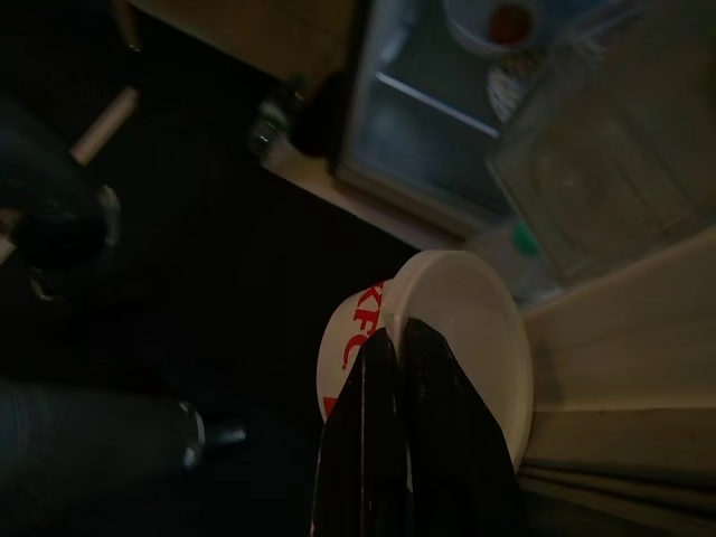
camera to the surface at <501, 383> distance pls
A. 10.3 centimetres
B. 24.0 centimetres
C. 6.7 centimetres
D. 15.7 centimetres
D

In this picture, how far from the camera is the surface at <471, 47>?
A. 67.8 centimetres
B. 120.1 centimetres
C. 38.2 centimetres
A

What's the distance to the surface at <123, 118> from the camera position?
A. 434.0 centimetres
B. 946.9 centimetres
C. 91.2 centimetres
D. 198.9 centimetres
C

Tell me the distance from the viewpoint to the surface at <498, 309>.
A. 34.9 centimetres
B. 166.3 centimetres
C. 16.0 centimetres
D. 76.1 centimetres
C

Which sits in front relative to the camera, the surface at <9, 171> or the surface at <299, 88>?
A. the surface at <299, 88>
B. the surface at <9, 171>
B

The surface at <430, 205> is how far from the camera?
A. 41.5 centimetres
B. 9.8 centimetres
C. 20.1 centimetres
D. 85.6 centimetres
D

